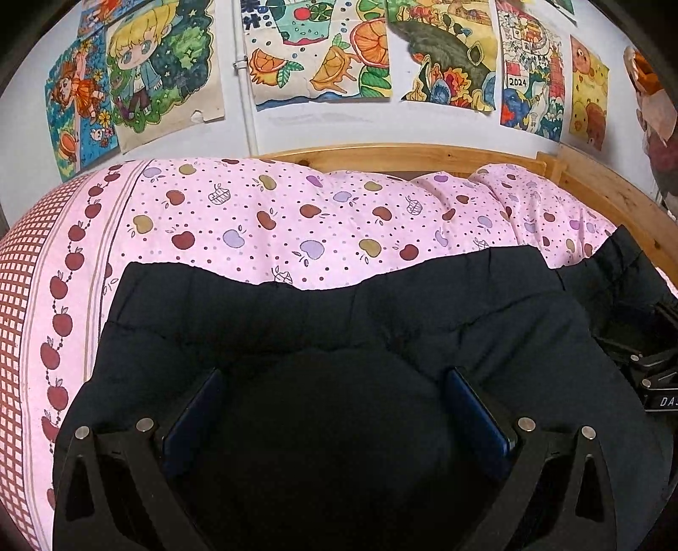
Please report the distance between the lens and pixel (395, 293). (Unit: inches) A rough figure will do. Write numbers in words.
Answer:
Five inches
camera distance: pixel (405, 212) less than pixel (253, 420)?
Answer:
No
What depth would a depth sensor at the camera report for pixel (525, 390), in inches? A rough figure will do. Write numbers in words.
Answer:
Four inches
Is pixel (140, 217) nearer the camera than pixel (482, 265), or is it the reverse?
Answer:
Pixel (482, 265)
